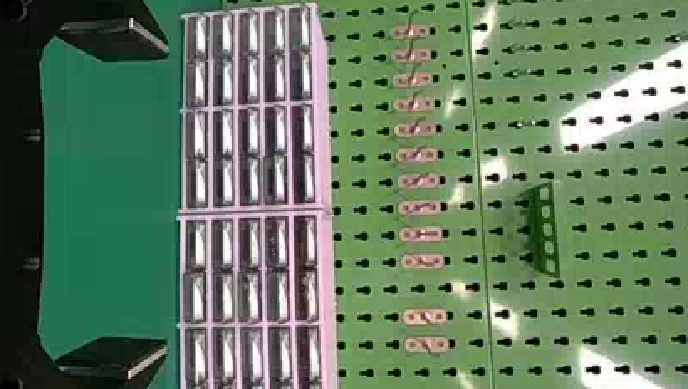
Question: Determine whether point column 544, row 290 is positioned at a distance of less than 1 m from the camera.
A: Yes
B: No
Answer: A

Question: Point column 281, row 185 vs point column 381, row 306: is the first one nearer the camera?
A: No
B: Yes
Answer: B

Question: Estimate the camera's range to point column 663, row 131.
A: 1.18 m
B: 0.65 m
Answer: B

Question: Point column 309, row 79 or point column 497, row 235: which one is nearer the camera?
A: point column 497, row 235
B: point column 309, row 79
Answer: B

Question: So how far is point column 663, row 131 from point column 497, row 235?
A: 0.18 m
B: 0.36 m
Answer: B

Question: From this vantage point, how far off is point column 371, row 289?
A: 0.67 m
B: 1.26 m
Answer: A

